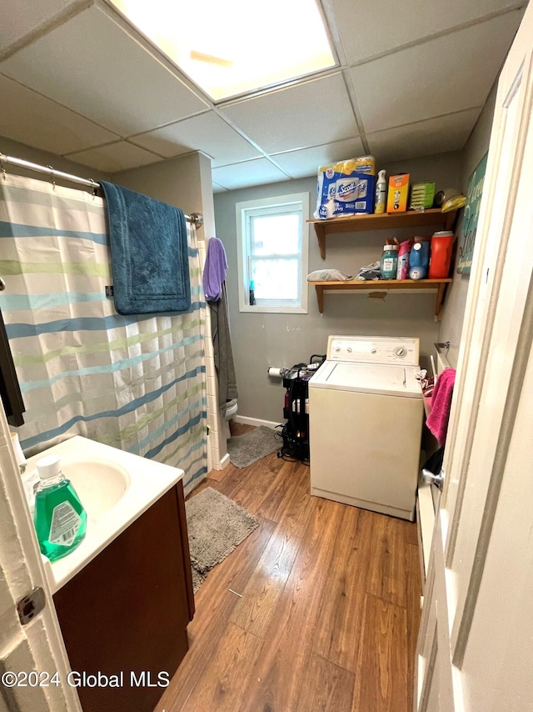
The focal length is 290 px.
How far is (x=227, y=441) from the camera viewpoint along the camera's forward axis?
9.11 feet

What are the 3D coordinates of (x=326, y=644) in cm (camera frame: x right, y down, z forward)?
(25, 121, 122)

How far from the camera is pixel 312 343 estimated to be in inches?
102

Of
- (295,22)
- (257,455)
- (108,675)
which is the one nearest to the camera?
(108,675)

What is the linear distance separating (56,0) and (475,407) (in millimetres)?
1527

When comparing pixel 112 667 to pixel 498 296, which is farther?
pixel 112 667

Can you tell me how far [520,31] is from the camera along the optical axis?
19.8 inches

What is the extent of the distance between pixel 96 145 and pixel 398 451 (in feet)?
8.27

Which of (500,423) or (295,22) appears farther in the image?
(295,22)

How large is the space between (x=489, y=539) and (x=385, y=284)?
73.5 inches

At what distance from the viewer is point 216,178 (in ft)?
7.47

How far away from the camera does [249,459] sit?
248 centimetres

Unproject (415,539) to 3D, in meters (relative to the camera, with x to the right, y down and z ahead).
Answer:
(0.88, 1.08, 1.72)

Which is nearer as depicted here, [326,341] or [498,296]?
[498,296]

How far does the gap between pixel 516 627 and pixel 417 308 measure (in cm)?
215

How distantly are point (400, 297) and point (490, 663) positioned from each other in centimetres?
214

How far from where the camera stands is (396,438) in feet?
5.64

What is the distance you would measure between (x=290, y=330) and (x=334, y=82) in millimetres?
1721

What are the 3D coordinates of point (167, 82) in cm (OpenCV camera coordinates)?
(-40, -110, 117)

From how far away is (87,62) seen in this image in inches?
42.3

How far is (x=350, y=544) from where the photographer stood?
5.52 feet

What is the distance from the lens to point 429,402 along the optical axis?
147 centimetres

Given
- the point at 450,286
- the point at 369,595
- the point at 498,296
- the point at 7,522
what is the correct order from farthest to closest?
the point at 450,286 > the point at 369,595 > the point at 498,296 > the point at 7,522
